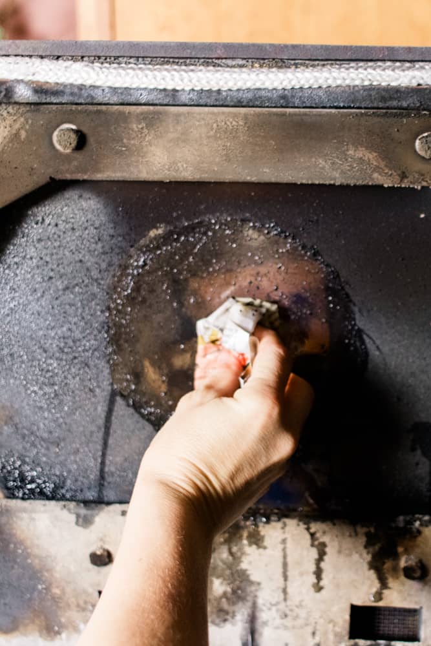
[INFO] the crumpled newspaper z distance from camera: 0.405 m
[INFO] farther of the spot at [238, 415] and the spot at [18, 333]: The spot at [18, 333]
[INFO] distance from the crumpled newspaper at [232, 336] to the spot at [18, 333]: 0.150 m
